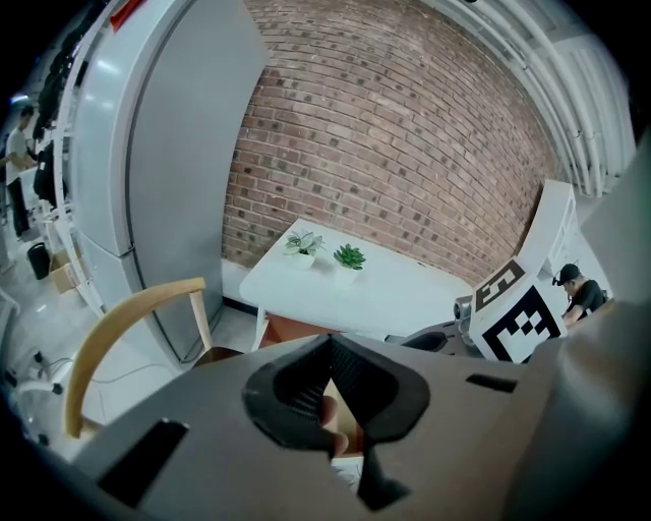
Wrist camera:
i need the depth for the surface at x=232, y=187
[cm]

70.3 cm, roughly.

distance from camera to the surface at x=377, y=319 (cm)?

Around 28.9 cm.

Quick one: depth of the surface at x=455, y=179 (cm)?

Estimated at 66.9 cm.

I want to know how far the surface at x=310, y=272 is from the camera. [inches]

14.1 in, roughly.

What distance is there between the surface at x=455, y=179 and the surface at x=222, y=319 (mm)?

Straight line: 1692 mm.

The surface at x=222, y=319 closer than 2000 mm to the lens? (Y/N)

Y.

